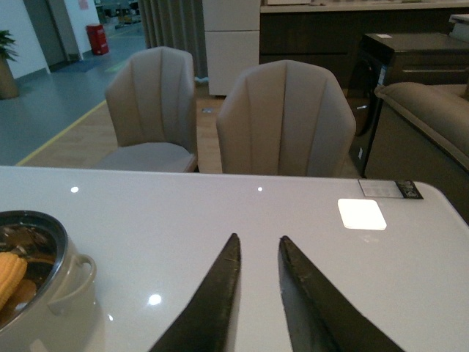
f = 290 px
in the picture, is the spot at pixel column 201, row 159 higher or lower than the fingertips higher
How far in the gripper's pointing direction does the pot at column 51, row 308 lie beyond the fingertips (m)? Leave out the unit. 0.137
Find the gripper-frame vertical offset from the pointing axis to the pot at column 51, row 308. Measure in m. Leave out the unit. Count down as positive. 0.225
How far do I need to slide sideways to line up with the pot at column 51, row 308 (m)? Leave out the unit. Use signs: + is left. 0.219
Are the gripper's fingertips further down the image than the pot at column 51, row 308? no
